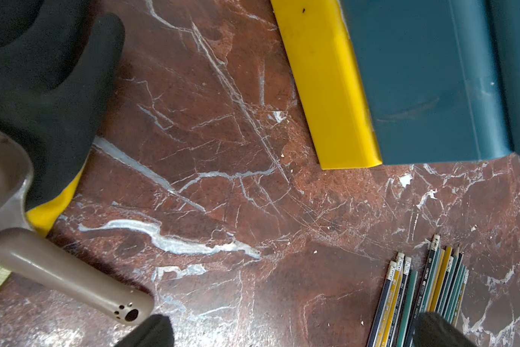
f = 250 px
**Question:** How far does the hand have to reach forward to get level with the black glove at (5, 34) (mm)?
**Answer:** 88 millimeters.

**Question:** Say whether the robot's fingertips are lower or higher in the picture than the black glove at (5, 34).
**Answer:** In the picture, the robot's fingertips appear lower than the black glove at (5, 34).

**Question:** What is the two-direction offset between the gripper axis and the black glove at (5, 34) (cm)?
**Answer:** It's 14.9 centimeters left and 9.3 centimeters up in the gripper's frame.

